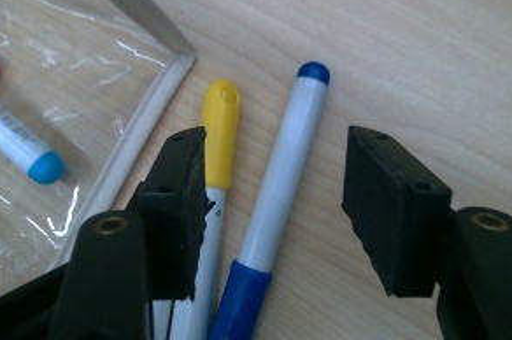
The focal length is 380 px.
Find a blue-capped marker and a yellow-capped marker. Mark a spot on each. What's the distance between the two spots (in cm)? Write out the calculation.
Blue-capped marker: pixel (249, 276), depth ≈ 14.7 cm
Yellow-capped marker: pixel (190, 319), depth ≈ 14.8 cm
Offset in the image plane ≈ 2.9 cm
Depth offset = 14.8 - 14.7 = 0.1 cm
Distance = √(offset in the image plane² + depth offset²) = √(2.9² + 0.1²) = 2.9 cm
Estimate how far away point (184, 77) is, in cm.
18.0
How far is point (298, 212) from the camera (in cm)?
16.4
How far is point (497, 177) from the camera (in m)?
0.16
